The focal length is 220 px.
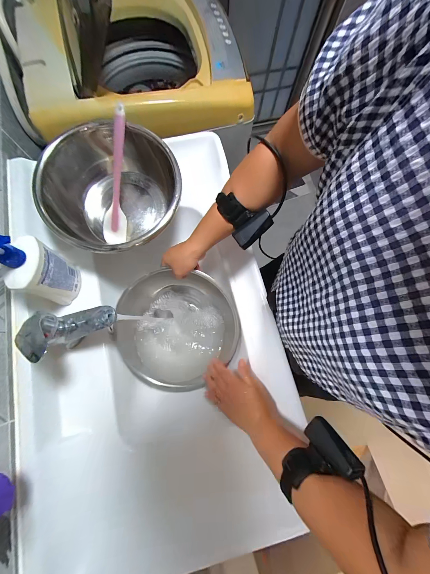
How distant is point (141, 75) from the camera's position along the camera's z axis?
830 millimetres

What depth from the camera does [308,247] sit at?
0.827ft

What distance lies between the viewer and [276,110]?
4.587 ft

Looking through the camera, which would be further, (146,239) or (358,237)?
(146,239)

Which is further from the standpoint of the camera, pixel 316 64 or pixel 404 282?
pixel 316 64

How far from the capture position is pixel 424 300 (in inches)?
5.80

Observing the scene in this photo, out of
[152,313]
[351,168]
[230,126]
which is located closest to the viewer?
[351,168]

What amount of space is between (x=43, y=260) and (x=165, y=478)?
438mm

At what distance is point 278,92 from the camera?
1.299 m

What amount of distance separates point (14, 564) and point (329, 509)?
1.439 ft

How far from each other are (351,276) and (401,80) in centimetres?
14.1

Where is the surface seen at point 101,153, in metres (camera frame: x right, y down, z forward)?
(-0.226, -0.265, 0.432)

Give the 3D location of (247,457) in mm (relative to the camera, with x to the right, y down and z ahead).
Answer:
(63, 331, 423)

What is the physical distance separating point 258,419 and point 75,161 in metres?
0.585

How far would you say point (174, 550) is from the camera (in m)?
0.335

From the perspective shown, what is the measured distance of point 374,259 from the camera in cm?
17.9

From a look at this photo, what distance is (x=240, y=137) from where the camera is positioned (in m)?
0.629

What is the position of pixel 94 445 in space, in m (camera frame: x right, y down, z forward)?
(-0.219, 0.289, 0.396)

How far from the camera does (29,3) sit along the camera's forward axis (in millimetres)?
536

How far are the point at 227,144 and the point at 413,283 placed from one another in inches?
25.06

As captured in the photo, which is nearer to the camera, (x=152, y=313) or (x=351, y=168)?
(x=351, y=168)

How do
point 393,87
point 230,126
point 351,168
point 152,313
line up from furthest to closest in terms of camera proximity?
point 230,126
point 152,313
point 351,168
point 393,87

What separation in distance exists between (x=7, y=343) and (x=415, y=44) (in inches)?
23.32
